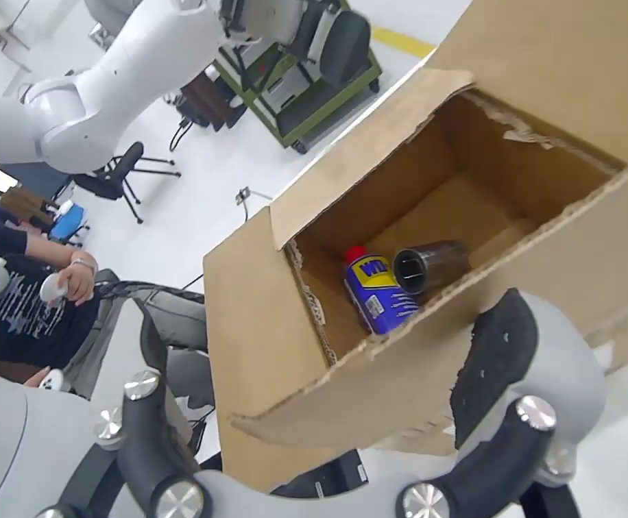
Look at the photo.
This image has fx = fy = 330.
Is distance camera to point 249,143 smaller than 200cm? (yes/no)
no
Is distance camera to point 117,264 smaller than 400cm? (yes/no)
yes
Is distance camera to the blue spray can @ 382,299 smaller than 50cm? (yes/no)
yes
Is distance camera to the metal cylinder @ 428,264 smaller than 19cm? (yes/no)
no
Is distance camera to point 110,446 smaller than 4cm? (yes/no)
no
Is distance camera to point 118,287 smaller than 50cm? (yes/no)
no
